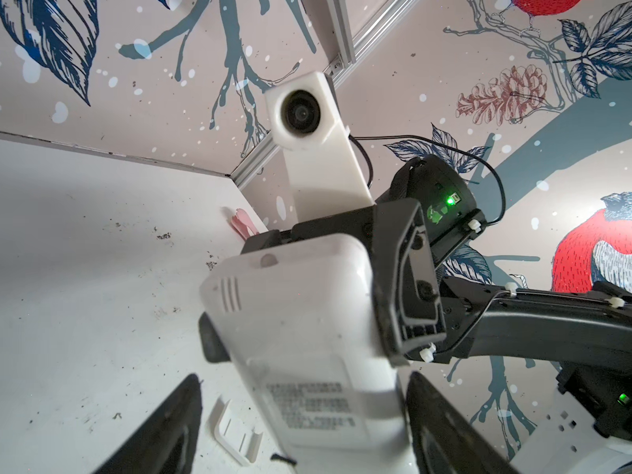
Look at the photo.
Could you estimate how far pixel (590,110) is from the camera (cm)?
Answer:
Approx. 56.5 cm.
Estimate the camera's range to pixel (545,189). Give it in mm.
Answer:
Approx. 599 mm.
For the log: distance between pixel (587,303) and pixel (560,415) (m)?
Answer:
Approx. 0.161 m.
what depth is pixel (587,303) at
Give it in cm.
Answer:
Approx. 25.3 cm.
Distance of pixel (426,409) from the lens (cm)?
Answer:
Approx. 8.1 cm.
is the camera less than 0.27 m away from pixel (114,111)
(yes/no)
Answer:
No.
